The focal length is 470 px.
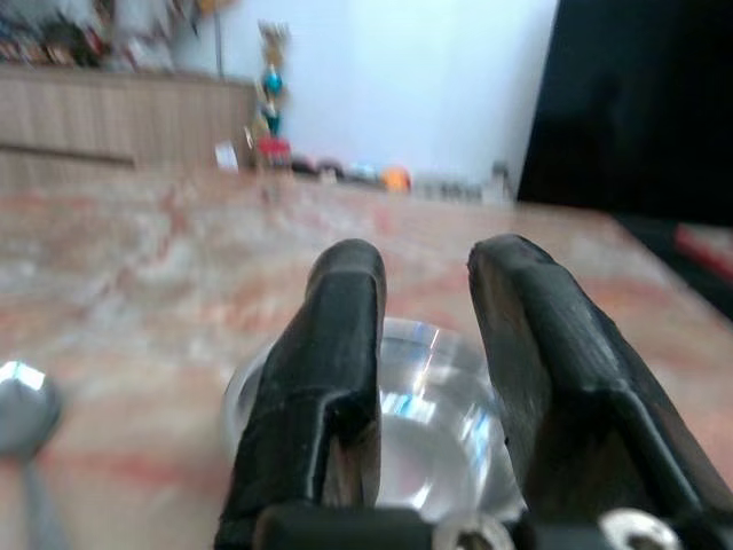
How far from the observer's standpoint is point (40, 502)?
191 mm

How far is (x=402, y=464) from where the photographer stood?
0.217 metres

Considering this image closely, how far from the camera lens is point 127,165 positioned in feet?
2.980

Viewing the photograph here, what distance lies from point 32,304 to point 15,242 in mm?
163

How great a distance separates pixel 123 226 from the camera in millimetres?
534

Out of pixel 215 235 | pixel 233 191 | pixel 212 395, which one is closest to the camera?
pixel 212 395

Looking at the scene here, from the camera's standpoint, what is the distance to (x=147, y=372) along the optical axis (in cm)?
28.1

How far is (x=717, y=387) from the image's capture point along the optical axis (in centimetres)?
32.1

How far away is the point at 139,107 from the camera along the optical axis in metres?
0.882

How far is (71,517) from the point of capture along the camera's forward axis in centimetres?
18.6

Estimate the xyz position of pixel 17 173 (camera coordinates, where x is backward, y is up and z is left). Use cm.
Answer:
(-98.4, 20.8, 75.4)

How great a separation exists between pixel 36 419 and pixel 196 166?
0.706 meters

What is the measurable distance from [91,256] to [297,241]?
20.8 cm

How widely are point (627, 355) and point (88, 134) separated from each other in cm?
106.0

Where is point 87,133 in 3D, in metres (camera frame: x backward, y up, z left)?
(-0.902, 0.270, 0.553)

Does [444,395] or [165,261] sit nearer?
[444,395]

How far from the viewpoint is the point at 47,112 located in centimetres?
90.6

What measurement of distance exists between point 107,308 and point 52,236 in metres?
0.202

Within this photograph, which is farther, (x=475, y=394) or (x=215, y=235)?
(x=215, y=235)

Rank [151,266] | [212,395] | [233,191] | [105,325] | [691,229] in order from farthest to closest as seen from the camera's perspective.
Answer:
[691,229] > [233,191] > [151,266] > [105,325] > [212,395]

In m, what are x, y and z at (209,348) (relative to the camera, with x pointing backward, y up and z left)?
(-0.312, -0.054, 0.108)

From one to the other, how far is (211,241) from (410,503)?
389mm
